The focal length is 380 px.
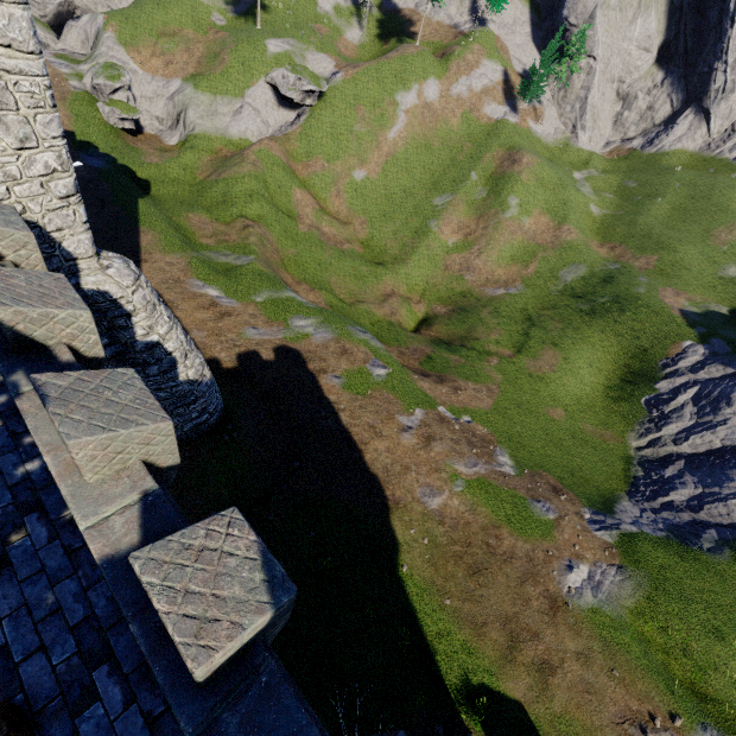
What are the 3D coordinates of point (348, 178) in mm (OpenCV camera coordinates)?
(-2545, -24592, 49254)

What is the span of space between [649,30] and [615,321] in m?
52.5

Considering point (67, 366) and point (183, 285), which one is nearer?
point (67, 366)

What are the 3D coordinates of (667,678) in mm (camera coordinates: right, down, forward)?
(12735, 13191, 16261)

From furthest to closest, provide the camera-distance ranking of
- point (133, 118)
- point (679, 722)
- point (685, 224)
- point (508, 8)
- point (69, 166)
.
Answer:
point (508, 8) > point (685, 224) > point (133, 118) > point (679, 722) > point (69, 166)

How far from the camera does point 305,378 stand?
80.9ft

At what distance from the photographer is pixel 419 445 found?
905 inches

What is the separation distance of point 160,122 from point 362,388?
46425 millimetres

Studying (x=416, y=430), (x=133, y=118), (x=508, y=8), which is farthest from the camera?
(x=508, y=8)

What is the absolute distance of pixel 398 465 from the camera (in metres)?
21.5

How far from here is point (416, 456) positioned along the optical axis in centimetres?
2233

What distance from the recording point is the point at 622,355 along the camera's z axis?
3772 cm

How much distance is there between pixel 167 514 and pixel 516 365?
35258 millimetres

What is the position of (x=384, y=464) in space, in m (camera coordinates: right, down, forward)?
(0.90, 5.43, 21.32)

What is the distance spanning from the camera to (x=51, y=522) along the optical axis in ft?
18.7

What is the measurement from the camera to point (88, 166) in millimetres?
35869

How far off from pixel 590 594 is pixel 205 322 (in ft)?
89.0

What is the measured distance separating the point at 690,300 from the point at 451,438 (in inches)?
1397

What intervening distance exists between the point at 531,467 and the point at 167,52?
62624 millimetres

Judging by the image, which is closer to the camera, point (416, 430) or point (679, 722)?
point (679, 722)

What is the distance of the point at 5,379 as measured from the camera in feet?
19.7

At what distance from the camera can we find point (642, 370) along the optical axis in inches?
1420

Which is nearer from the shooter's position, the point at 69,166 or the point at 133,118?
the point at 69,166
